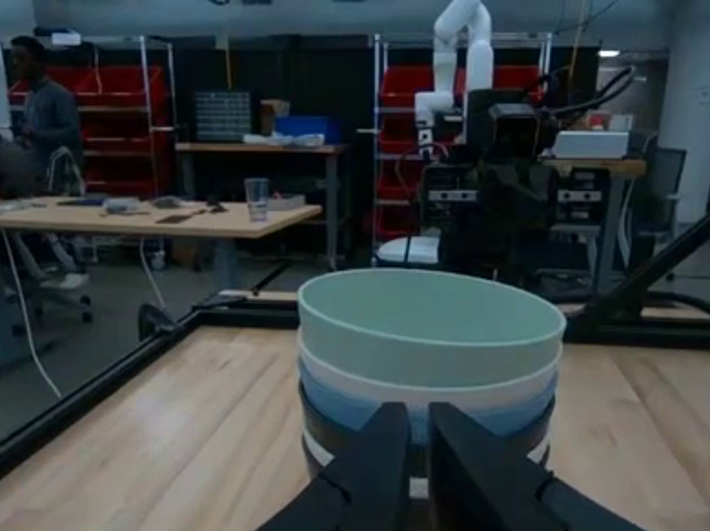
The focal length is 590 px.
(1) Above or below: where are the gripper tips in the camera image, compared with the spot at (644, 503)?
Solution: above
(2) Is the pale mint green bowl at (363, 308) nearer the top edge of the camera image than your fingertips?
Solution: yes
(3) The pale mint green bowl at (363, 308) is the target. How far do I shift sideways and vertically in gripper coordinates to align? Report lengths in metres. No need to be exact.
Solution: 0.02 m left and 0.06 m down
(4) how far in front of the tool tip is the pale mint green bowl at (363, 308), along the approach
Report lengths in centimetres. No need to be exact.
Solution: 28 cm
